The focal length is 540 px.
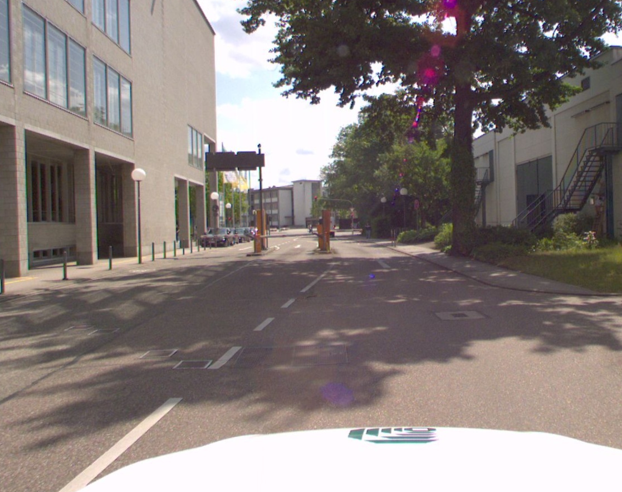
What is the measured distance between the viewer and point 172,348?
7.00m

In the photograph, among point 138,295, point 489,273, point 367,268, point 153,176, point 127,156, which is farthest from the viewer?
point 153,176

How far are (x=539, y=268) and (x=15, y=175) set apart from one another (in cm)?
1617

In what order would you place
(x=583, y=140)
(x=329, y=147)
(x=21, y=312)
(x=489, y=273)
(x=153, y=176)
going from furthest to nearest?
(x=329, y=147)
(x=153, y=176)
(x=583, y=140)
(x=489, y=273)
(x=21, y=312)

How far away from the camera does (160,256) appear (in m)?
28.4

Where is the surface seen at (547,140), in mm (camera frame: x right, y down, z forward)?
(13413, -5904, 28792)

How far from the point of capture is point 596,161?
23.3m

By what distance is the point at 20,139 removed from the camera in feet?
61.1

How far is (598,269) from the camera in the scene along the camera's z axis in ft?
41.5

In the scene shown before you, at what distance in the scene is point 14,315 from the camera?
10898 millimetres

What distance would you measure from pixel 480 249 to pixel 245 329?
42.6 feet

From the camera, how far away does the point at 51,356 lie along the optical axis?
6.94 meters

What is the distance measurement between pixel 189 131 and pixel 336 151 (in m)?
33.2

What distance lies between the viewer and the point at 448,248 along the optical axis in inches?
911

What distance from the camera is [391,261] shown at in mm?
19148

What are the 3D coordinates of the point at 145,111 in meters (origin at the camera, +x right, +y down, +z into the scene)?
(-8.87, -7.35, 30.93)

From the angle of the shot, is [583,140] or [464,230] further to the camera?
[583,140]

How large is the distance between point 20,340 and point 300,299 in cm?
454

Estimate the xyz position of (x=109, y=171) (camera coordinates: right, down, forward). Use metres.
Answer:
(-11.28, -4.26, 32.72)

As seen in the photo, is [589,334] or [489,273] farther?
[489,273]

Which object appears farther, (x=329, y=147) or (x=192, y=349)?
(x=329, y=147)

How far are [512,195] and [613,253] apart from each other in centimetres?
2053

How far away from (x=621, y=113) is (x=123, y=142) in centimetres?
2289
